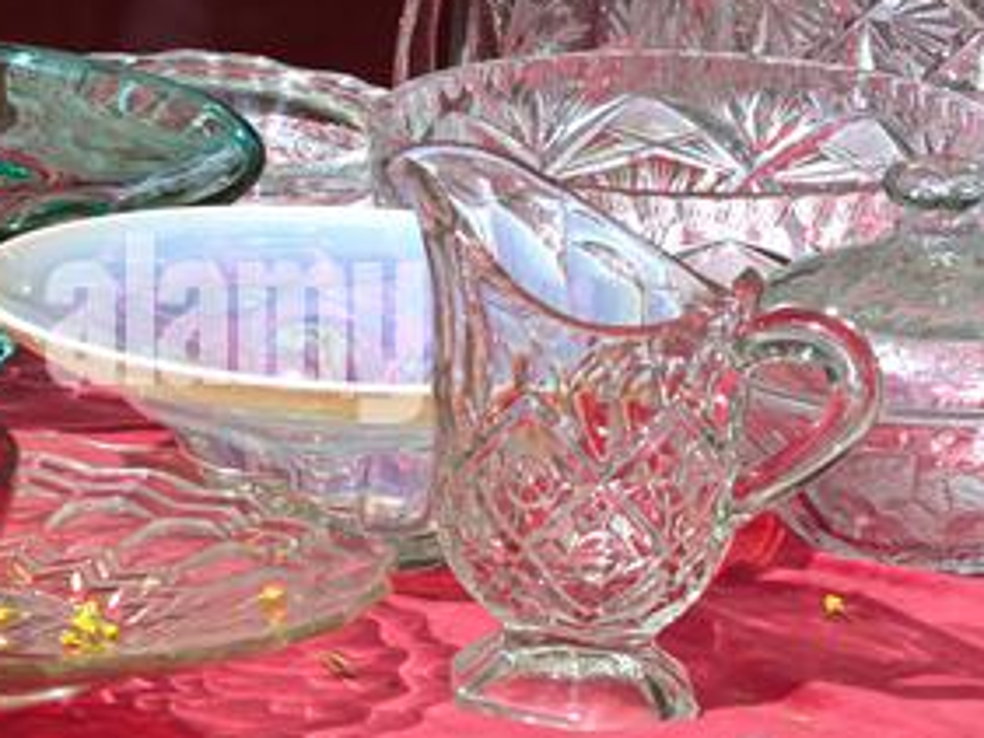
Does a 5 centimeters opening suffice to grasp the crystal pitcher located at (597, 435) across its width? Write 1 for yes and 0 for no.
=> 0
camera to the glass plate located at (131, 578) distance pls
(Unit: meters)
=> approximately 1.203 meters
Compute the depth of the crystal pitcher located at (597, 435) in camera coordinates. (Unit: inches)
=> approximately 45.6 inches
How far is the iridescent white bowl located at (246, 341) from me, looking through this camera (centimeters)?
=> approximately 132.8 centimeters
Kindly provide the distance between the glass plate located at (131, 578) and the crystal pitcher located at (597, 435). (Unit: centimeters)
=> approximately 12.6 centimeters
